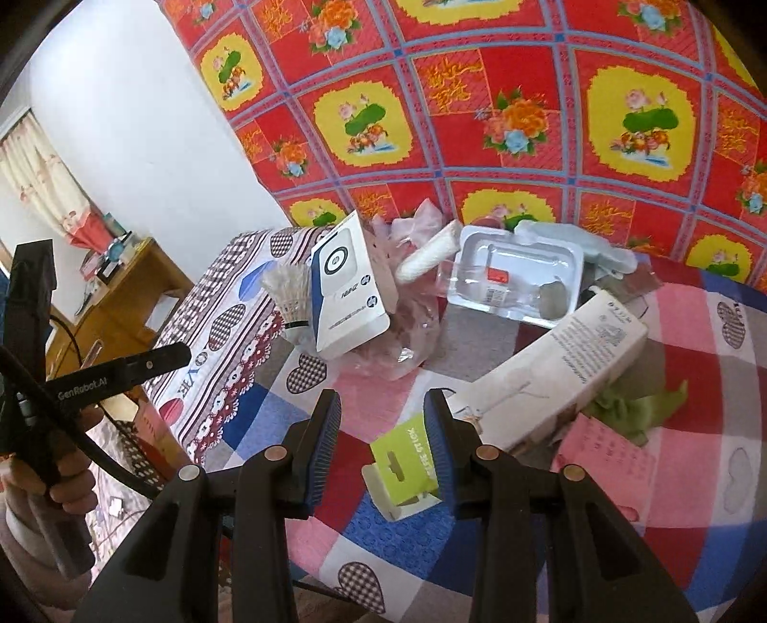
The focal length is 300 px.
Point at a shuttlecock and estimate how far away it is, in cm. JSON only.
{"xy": [288, 293], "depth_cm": 29.7}
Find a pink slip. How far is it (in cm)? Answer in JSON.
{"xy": [609, 451], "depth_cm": 13.0}
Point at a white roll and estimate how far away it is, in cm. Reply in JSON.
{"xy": [432, 254], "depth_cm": 26.3}
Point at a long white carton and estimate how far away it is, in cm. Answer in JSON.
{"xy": [566, 364], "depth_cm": 16.4}
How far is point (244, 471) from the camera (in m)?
0.07
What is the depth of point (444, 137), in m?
0.26
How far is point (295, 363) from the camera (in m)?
0.31
